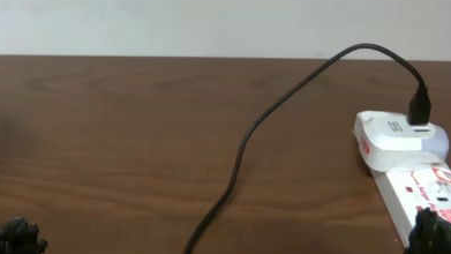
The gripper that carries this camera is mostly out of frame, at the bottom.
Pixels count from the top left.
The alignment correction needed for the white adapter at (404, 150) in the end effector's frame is 161 millimeters to the right and 89 millimeters down.
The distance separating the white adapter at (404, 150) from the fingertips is 277 millimeters.
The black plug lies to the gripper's right.
